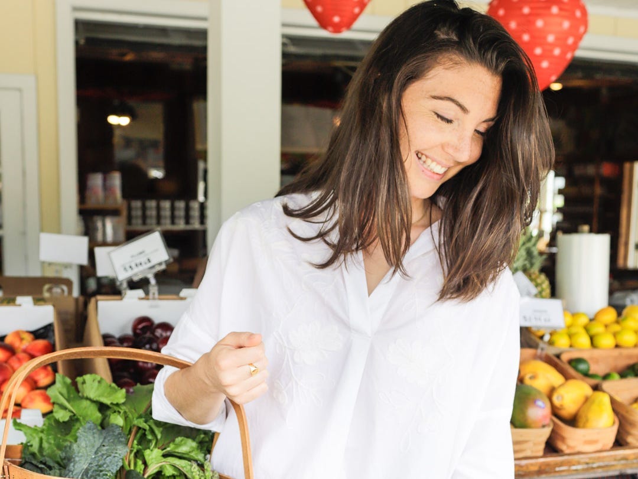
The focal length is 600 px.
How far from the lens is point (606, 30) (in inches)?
170

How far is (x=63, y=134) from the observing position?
3.49 meters

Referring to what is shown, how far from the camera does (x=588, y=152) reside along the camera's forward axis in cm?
711

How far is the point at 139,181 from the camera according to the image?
6129 millimetres

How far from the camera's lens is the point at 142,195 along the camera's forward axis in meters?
6.10

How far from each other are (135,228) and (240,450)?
14.9ft

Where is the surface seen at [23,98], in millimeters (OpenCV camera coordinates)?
(-1727, -826, 3482)

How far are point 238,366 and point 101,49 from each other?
12.2ft

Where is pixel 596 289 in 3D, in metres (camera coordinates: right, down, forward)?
(1.23, 0.22, 2.63)

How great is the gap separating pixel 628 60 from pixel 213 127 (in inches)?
144

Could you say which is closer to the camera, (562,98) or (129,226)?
(129,226)

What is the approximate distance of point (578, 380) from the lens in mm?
1881

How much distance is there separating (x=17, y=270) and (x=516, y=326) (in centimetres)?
343

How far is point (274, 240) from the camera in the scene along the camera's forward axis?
1109 millimetres

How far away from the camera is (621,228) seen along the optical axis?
693 cm

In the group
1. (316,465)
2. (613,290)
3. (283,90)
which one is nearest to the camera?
(316,465)

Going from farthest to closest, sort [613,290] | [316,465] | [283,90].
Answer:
[283,90], [613,290], [316,465]

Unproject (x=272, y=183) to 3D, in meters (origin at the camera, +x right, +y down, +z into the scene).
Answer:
(-0.16, -0.19, 2.04)

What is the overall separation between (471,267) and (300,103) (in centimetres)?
542

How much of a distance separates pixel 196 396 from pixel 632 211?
7.05 metres

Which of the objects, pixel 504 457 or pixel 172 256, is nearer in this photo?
pixel 504 457

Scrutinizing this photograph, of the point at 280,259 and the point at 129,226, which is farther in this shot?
the point at 129,226

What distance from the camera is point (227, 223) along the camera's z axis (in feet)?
3.64
